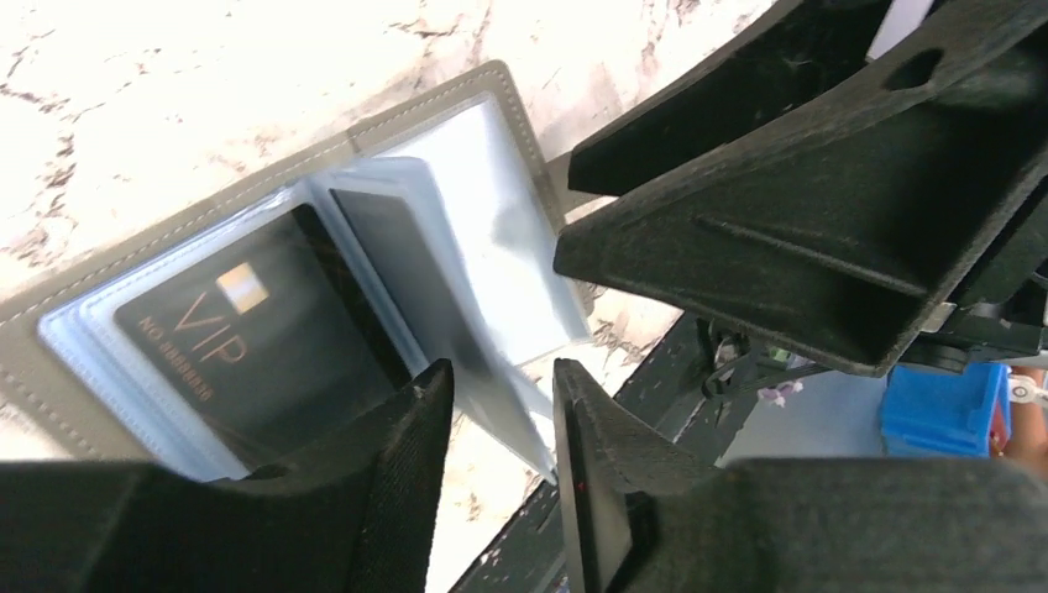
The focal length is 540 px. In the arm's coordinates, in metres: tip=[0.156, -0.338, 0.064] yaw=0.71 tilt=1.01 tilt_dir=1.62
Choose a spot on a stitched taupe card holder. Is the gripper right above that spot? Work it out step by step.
Stitched taupe card holder: pixel (48, 389)
Going straight down, the gripper lands at: (503, 369)
Error right in the picture: about -0.092 m
Error up in the picture: about 0.003 m
Picture right, in the arm's axes = (cos(yaw), sin(yaw)) = (cos(0.71), sin(0.71)) = (0.758, 0.652)
Picture up, in the arm's axes = (-sin(yaw), cos(yaw)) = (-0.652, 0.758)
Move = error right * picture right + error up * picture up = -0.092 * (0.758, 0.652) + 0.003 * (-0.652, 0.758) = (-0.072, -0.058) m
New position = tip + move = (0.156, -0.338) + (-0.072, -0.058) = (0.084, -0.396) m
Length of the move = sqrt((-0.072)^2 + (-0.058)^2) = 0.092 m
Lined up (within 0.02 m)? 0.092 >= 0.02, so no
